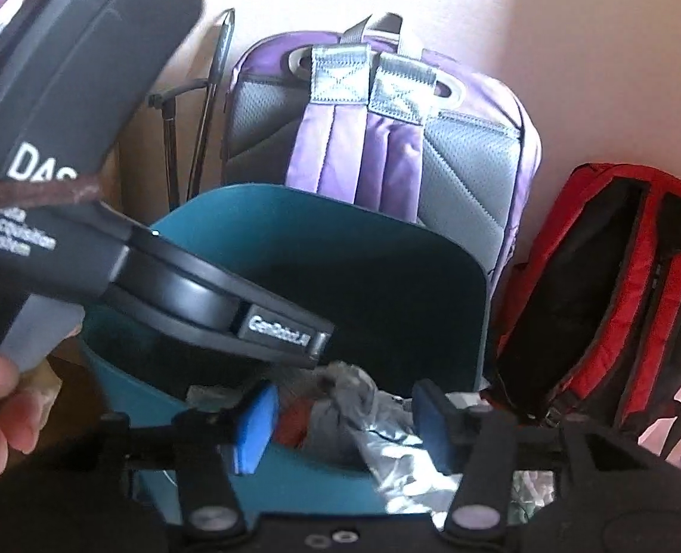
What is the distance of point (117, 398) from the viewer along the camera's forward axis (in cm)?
18.5

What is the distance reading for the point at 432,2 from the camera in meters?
0.449

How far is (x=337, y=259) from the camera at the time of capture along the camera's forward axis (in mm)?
368

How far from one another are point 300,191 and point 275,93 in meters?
0.101

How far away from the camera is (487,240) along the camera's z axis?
1.271 feet

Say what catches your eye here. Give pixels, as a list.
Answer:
- crumpled grey wrapper [349,409]

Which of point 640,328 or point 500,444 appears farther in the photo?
point 640,328

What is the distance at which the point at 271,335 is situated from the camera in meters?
0.130

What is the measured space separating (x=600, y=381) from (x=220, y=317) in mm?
487

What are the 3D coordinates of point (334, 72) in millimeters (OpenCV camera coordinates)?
(-5, -167, 337)

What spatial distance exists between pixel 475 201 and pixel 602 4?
12.00 inches

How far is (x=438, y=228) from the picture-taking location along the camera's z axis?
381 millimetres

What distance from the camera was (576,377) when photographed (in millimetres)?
457

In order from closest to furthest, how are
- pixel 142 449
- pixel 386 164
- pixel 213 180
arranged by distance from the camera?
pixel 142 449
pixel 386 164
pixel 213 180

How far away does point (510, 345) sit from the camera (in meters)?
0.500

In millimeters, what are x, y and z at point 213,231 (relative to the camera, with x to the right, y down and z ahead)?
(-100, -36, 338)

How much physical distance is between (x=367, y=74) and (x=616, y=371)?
0.423 m

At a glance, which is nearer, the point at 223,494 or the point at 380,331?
the point at 223,494
